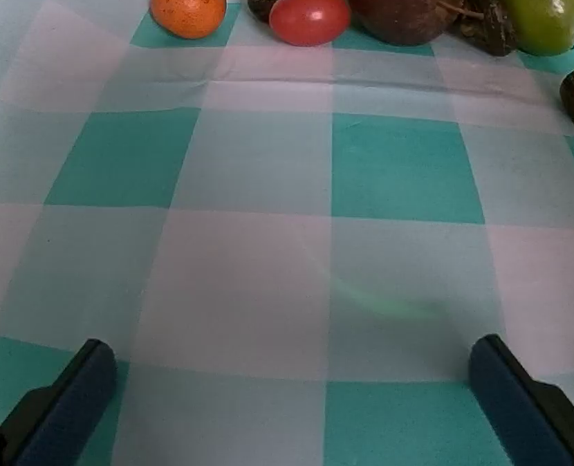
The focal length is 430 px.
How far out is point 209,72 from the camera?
7.55 inches

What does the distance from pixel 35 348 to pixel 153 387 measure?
0.141 feet

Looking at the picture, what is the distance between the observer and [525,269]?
0.127m

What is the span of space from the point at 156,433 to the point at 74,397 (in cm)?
2.9

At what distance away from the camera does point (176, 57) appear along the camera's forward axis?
0.201 metres

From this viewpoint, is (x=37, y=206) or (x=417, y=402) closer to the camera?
(x=417, y=402)

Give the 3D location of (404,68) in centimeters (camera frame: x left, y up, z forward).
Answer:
(-5.8, 8.1, 19.2)

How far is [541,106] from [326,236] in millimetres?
136

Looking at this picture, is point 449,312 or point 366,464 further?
point 449,312

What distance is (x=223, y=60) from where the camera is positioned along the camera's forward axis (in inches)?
7.81

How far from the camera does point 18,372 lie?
10.9 centimetres

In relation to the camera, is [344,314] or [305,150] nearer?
[344,314]

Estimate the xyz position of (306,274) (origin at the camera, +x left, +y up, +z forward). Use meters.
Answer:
(-0.006, -0.012, 0.129)

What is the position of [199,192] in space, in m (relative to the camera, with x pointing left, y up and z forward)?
(0.031, 0.014, 0.148)

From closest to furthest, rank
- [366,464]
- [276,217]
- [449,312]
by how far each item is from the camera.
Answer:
[366,464] → [449,312] → [276,217]

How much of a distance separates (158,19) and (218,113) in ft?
0.244

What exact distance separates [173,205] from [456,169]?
0.106m

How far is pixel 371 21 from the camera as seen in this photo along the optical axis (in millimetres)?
190

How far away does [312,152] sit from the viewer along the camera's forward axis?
6.25 inches

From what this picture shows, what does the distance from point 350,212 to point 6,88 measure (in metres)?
0.174

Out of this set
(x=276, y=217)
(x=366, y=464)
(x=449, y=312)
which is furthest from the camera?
(x=276, y=217)

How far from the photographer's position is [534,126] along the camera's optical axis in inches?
6.63

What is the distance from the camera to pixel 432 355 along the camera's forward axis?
11.3 centimetres
